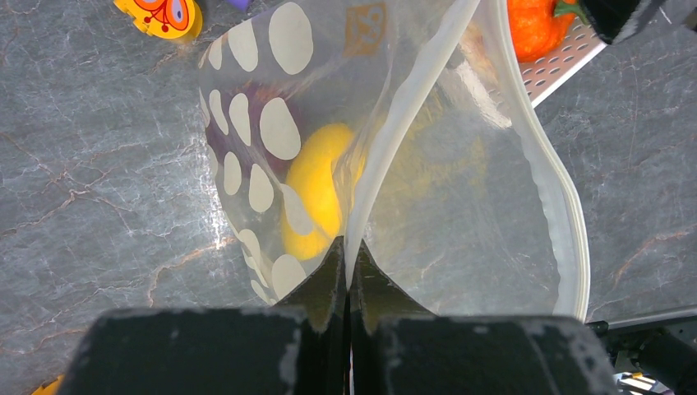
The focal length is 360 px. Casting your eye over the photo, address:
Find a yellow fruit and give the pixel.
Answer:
[316, 197]

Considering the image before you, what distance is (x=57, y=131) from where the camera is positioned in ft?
0.907

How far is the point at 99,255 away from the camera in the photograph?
12.14 inches

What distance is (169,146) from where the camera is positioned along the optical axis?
298mm

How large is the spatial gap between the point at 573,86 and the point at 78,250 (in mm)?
500

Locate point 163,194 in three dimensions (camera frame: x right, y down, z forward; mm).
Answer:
(-165, -4, 307)

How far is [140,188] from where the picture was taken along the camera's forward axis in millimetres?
302

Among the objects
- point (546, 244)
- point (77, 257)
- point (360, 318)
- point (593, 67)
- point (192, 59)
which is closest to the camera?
point (360, 318)

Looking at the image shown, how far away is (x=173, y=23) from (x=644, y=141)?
19.63 inches

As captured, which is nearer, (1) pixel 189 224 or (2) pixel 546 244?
(1) pixel 189 224

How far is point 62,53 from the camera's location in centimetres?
26.3

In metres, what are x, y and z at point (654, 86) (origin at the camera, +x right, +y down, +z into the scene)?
(0.336, -0.125, 0.393)

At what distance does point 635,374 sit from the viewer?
51.1cm

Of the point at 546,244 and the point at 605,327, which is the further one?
the point at 605,327

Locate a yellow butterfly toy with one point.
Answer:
(160, 12)

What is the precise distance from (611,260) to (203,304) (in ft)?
1.605

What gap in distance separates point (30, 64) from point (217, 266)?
0.690 feet

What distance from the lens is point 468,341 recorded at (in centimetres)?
3.2

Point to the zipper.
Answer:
[401, 107]

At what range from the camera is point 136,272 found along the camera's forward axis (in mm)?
320
